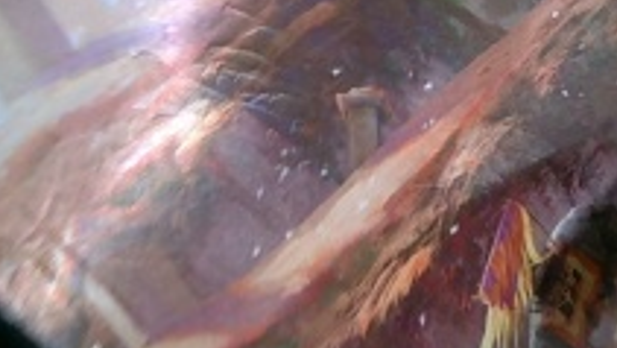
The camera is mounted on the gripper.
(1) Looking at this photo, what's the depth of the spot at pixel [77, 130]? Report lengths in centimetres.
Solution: 6.7
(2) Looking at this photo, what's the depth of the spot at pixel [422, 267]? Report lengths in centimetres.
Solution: 8.0
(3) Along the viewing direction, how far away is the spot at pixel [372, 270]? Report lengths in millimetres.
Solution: 76
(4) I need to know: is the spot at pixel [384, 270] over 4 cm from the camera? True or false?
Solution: True
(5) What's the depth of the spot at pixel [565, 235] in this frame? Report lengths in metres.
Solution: 0.089
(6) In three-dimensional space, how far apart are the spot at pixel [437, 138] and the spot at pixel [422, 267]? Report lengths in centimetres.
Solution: 1.7
